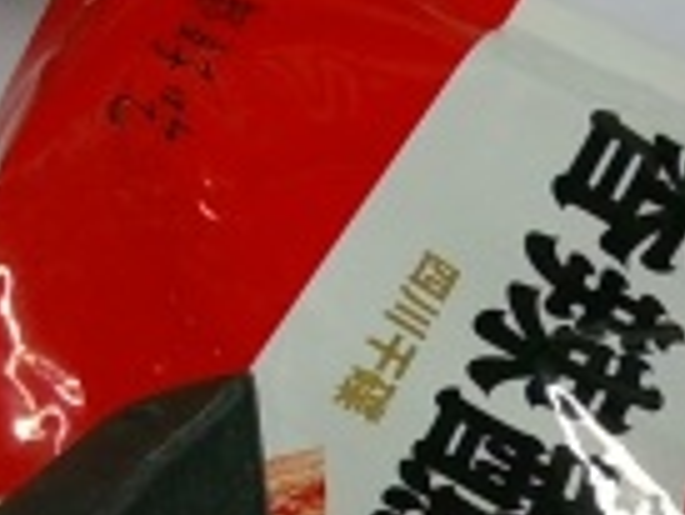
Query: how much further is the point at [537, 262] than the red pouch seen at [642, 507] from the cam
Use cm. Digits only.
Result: 2.1
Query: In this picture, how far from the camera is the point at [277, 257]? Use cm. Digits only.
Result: 14.0
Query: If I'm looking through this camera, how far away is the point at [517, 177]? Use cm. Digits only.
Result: 15.5
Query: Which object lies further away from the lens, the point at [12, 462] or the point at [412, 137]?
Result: point at [412, 137]
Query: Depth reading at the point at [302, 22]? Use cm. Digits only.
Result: 16.0
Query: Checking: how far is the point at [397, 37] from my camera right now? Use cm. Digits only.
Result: 16.3
